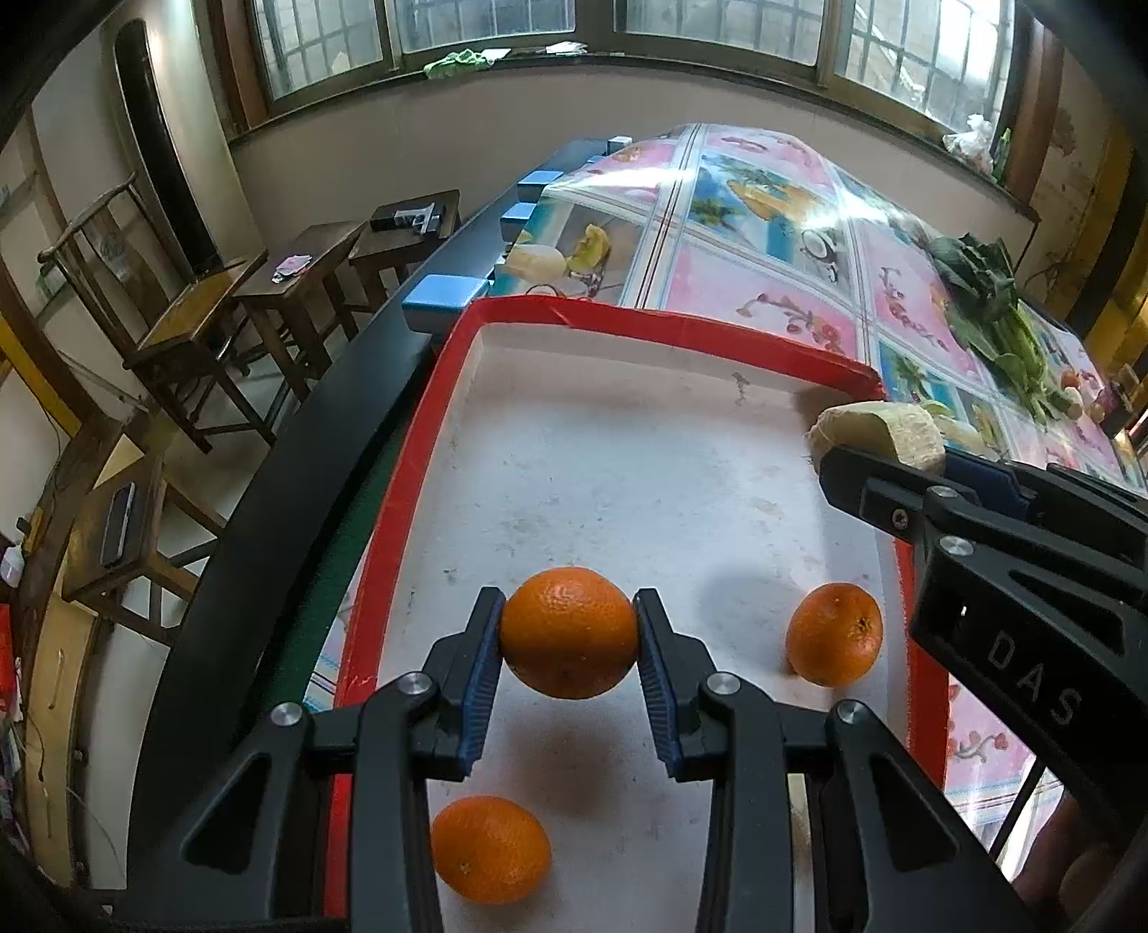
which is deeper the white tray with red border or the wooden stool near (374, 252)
The wooden stool.

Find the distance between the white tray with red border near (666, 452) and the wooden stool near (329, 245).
Approx. 1.089 metres.

